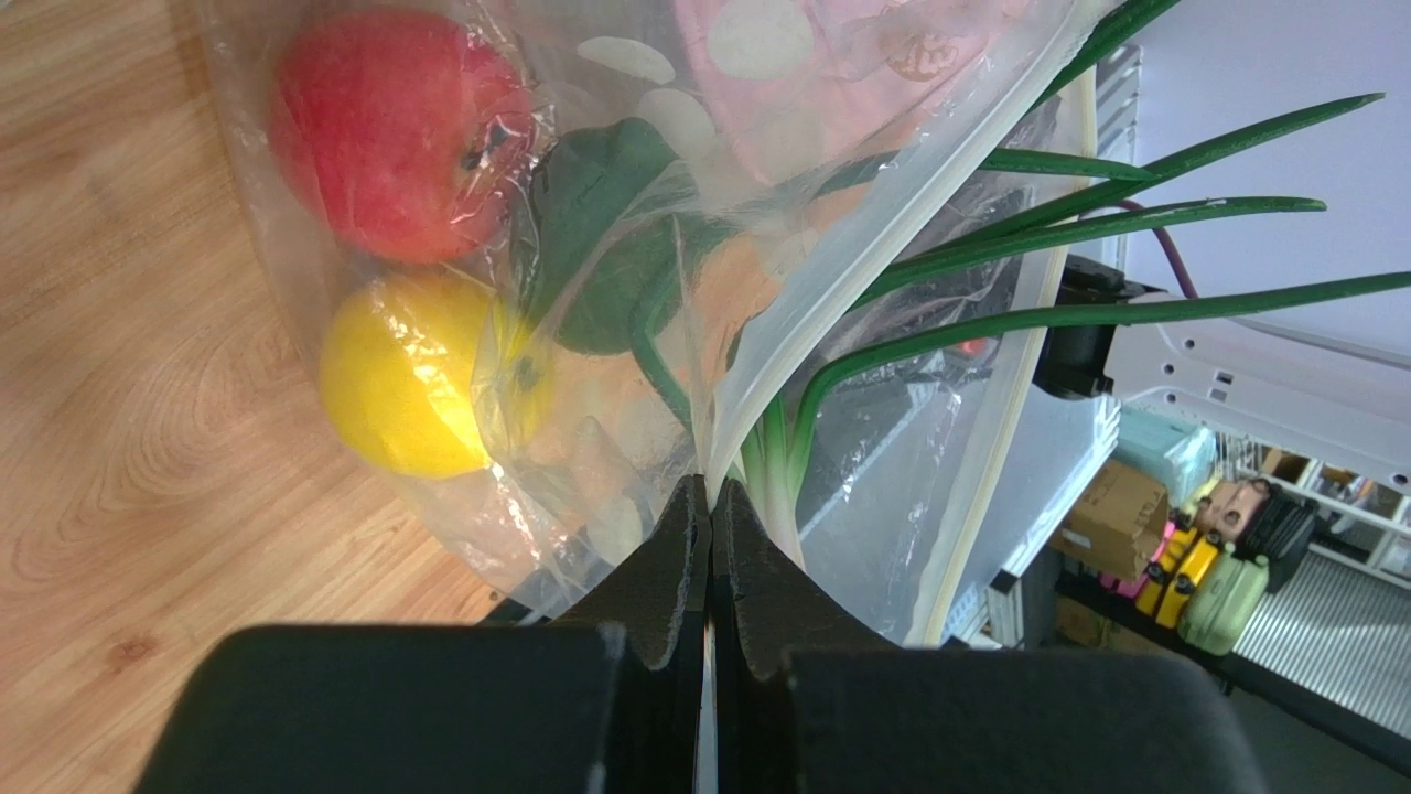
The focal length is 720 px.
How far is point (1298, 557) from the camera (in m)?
3.66
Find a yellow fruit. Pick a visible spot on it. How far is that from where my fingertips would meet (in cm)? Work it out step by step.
Where the fingertips would meet: pixel (712, 495), depth: about 14.9 cm
Yellow fruit: pixel (409, 323), depth: about 24.5 cm
Ahead = object depth - fingertip depth = 24.5 - 14.9 = 9.6 cm
Right of the fingertips: about -10.4 cm
Down from the fingertips: about -4.7 cm
Total distance = sqrt(ahead^2 + right^2 + down^2) = sqrt(9.6^2 + (-10.4)^2 + (-4.7)^2) = 14.9 cm
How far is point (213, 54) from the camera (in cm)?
22.4
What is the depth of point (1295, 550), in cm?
362.2
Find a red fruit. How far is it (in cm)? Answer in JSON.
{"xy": [399, 103], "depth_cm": 21.7}
